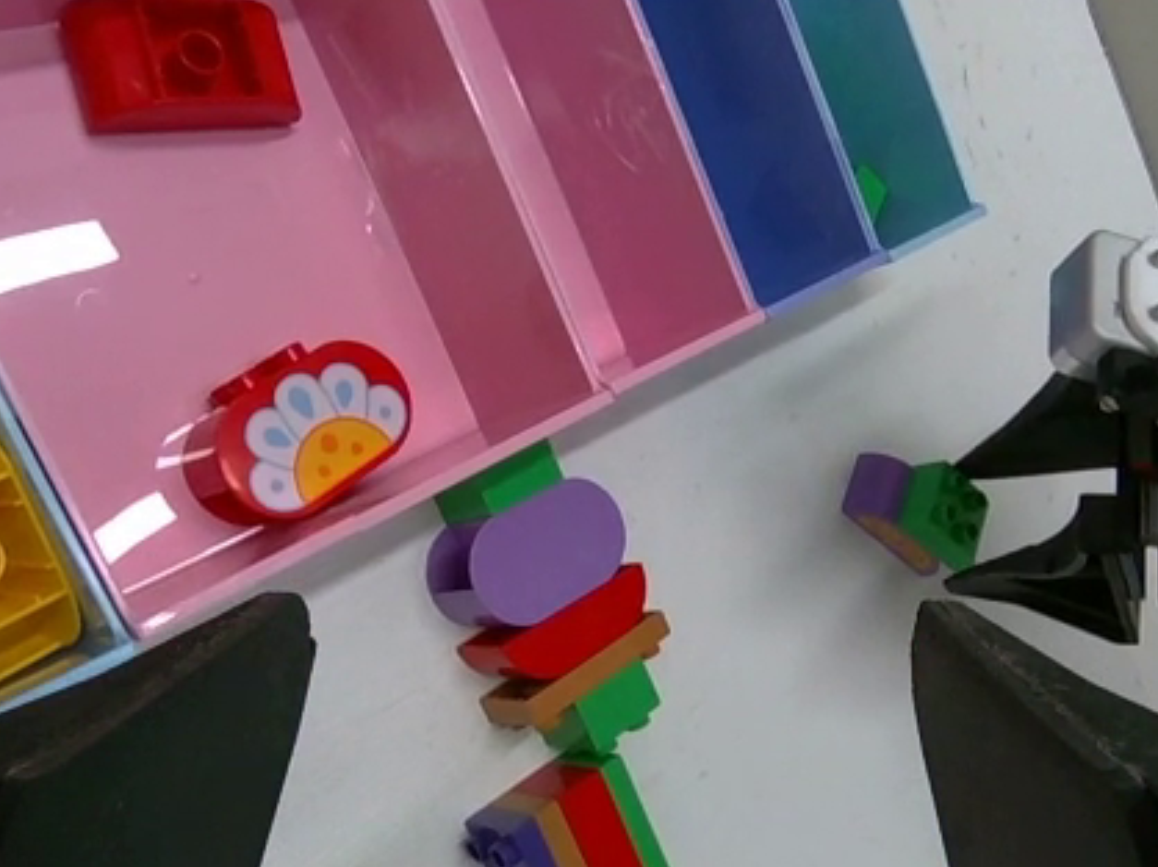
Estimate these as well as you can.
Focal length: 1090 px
Suppose a caption reads 'the purple studded brick at (519, 566) appears on the right side of the smaller green brick at (946, 505)'. Is the caption in error? yes
Would 'it's to the left of the purple studded brick at (519, 566)' be a correct hint for locating the smaller green brick at (946, 505) in this photo? no
